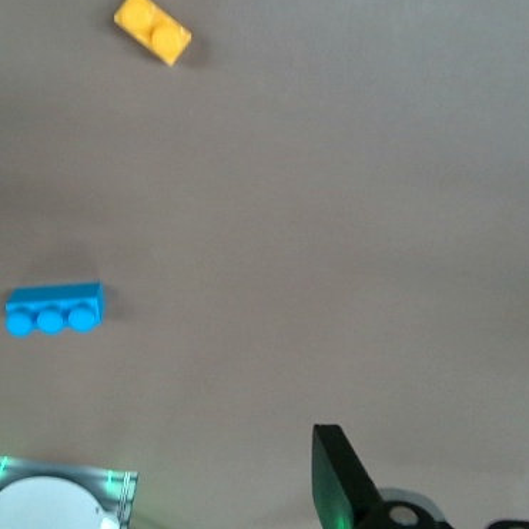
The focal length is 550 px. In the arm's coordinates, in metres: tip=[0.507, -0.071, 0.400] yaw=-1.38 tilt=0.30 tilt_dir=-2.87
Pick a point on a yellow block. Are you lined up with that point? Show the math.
Yellow block: at (140, 17)
Going straight down, the gripper lands at: (164, 131)
Offset right in the image ≈ -0.015 m
Offset up in the image ≈ 0.107 m
Image right, in the arm's axes = (cos(yaw), sin(yaw)) = (cos(-1.38), sin(-1.38)) = (0.190, -0.982)
Image up, in the arm's axes = (-sin(yaw), cos(yaw)) = (0.982, 0.190)
Move = offset right × image right + offset up × image up = -0.015 × (0.190, -0.982) + 0.107 × (0.982, 0.190) = (0.102, 0.035) m
Goal = tip + move = (0.507, -0.071) + (0.102, 0.035) = (0.609, -0.036) m
Distance to move = √(0.102² + 0.035²) = 0.108 m
Lined up (within 0.02 m)? 0.108 ≥ 0.02, so no
